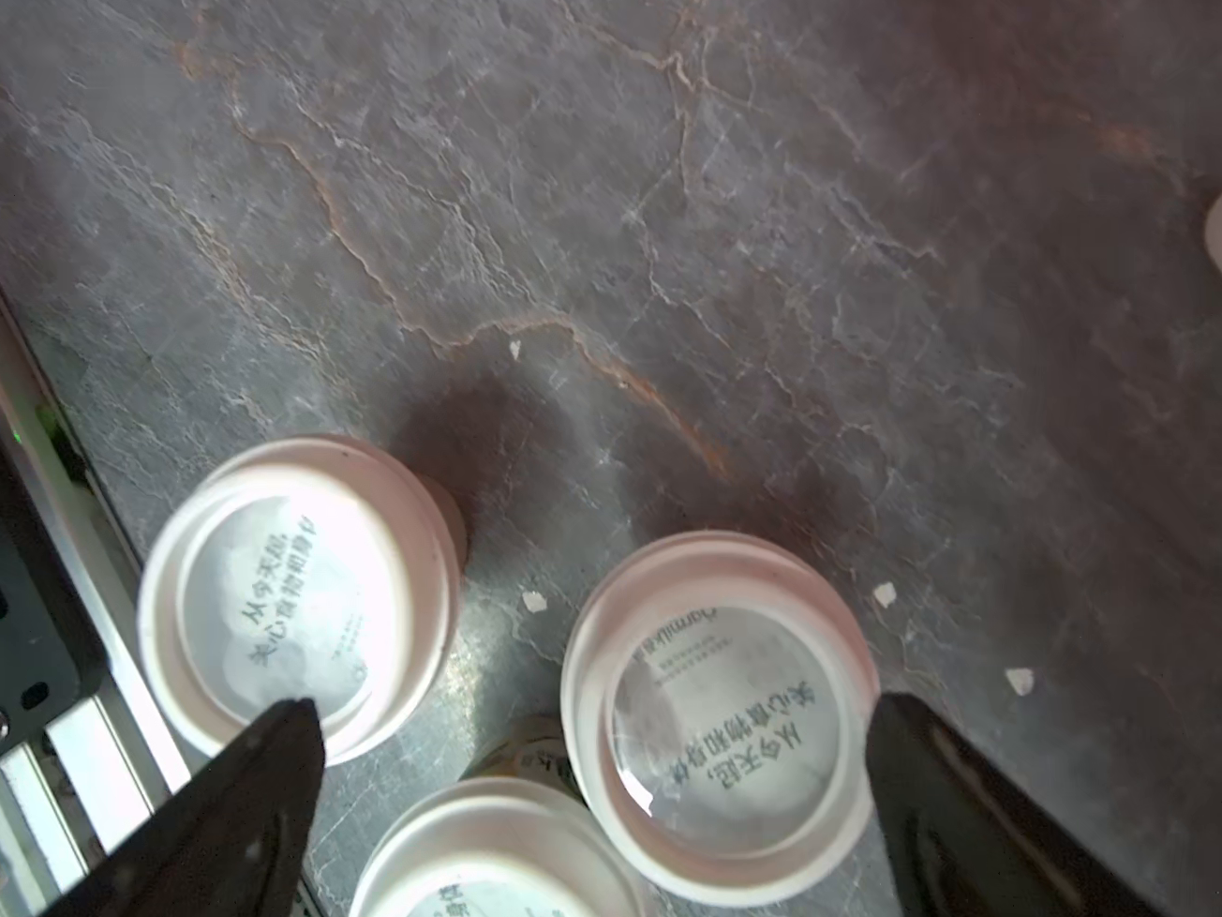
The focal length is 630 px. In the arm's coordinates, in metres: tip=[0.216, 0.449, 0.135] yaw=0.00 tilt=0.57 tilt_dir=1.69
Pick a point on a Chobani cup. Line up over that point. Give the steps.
Chobani cup: pixel (300, 578)
Where the gripper would land: (603, 654)
Offset right in the image ≈ -0.075 m
Offset up in the image ≈ 0.011 m
Image right, in the arm's axes = (cos(yaw), sin(yaw)) = (cos(0.00), sin(0.00)) = (1.000, 0.000)
Image up, in the arm's axes = (-sin(yaw), cos(yaw)) = (0.000, 1.000)
Move = offset right · image right + offset up · image up = -0.075 · (1.000, 0.000) + 0.011 · (0.000, 1.000) = (-0.075, 0.011) m
New position = tip + move = (0.216, 0.449) + (-0.075, 0.011) = (0.141, 0.460) m
Length of the move = √((-0.075)² + 0.011²) = 0.076 m
Lined up before moving (within 0.02 m)? 0.076 ≥ 0.02, so no
